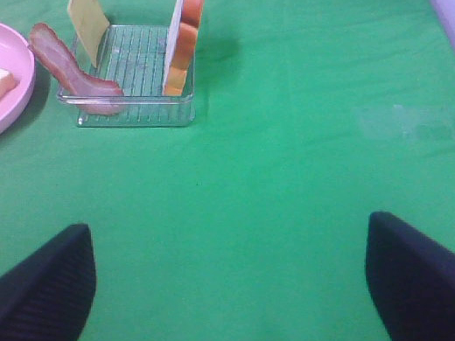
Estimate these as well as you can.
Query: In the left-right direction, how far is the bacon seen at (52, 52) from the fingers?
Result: Relative to the jaws, the side-to-side position of the bacon seen at (52, 52) is 0.160 meters to the left.
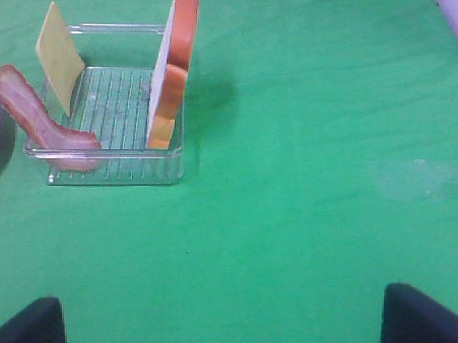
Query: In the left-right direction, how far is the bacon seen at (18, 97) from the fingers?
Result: Relative to the jaws, the side-to-side position of the bacon seen at (18, 97) is 0.158 meters to the left.
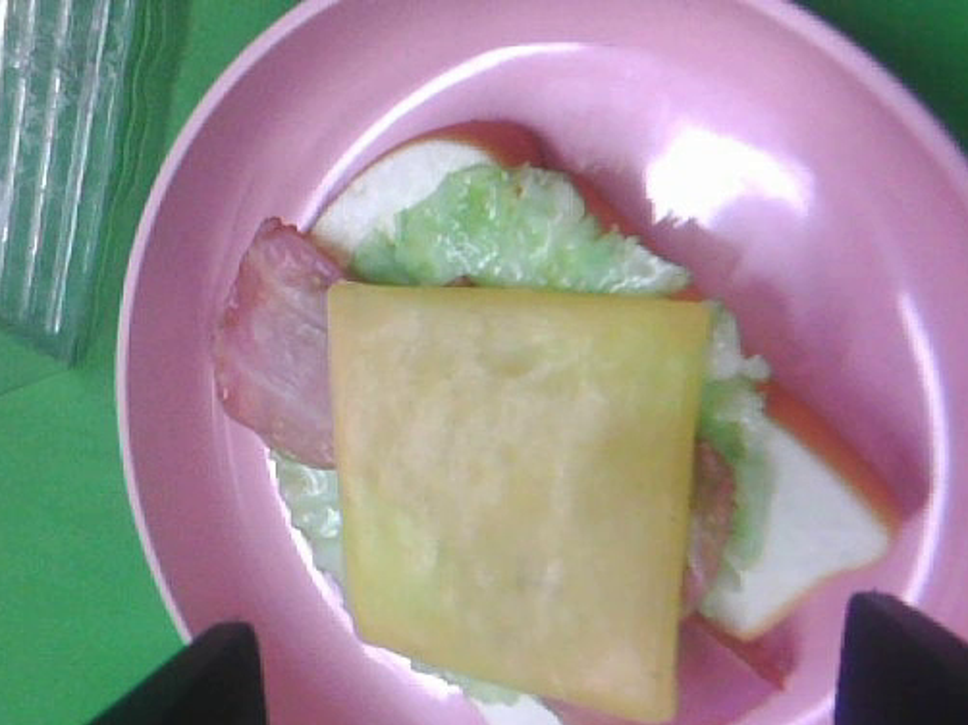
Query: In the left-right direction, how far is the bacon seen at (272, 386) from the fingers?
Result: Relative to the jaws, the side-to-side position of the bacon seen at (272, 386) is 0.058 meters to the left.
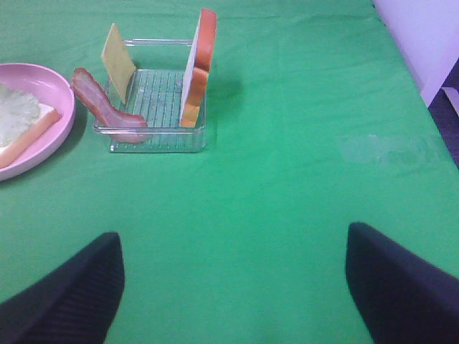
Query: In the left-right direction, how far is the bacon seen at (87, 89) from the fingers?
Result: Relative to the jaws, the side-to-side position of the bacon seen at (87, 89) is 0.161 meters to the left.
